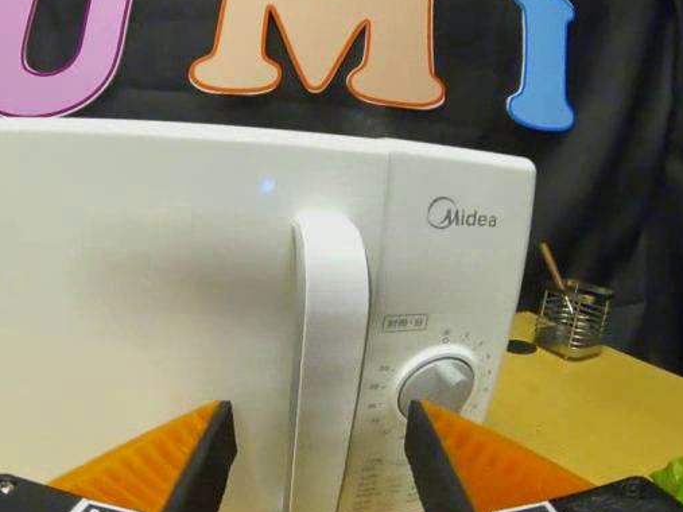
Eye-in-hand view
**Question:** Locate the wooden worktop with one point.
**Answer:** (644, 419)

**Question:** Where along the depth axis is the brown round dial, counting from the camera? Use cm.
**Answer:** not in view

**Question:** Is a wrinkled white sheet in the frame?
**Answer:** no

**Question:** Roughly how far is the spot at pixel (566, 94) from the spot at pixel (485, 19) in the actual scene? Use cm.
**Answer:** 19.3 centimeters

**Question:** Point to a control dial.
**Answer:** (438, 383)

